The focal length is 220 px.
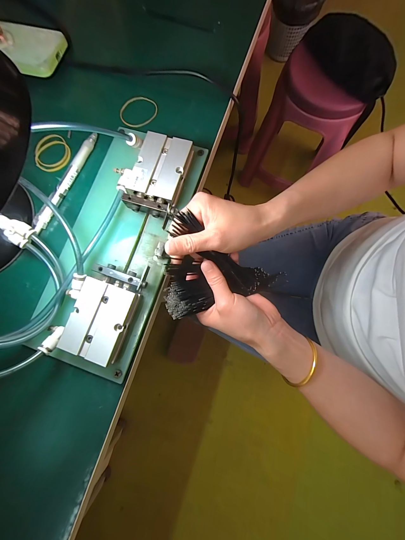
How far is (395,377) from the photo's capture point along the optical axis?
259mm

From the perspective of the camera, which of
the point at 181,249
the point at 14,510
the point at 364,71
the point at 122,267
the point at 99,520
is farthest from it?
the point at 99,520

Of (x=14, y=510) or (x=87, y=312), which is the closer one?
(x=87, y=312)

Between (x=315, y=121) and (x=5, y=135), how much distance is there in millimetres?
791

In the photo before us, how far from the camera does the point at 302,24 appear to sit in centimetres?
103.0

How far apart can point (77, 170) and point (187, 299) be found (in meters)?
0.213

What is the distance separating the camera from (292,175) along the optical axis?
1190 millimetres

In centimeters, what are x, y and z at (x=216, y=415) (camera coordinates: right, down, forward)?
(5.9, 62.0, 92.1)

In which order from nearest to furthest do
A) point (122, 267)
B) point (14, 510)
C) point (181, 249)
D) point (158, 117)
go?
point (181, 249)
point (122, 267)
point (158, 117)
point (14, 510)

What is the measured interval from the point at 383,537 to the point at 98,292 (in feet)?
4.781

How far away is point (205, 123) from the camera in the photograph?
0.915 feet

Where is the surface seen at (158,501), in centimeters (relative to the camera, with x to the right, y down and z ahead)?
(-19.6, 103.8, 97.1)

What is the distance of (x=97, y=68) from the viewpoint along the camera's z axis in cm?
30.8

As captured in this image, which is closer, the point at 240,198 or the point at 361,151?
the point at 361,151

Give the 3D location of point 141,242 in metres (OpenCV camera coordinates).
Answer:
(-0.070, -0.031, 0.245)

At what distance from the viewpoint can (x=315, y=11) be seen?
0.983 meters

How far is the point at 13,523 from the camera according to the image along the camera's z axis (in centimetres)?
29.9

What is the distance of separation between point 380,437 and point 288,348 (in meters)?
0.129

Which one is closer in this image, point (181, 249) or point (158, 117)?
point (181, 249)

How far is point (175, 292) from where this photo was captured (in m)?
0.234

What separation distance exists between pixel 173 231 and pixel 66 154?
19.6 centimetres

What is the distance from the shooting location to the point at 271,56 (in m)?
1.157

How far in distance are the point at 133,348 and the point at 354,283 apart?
32.5cm
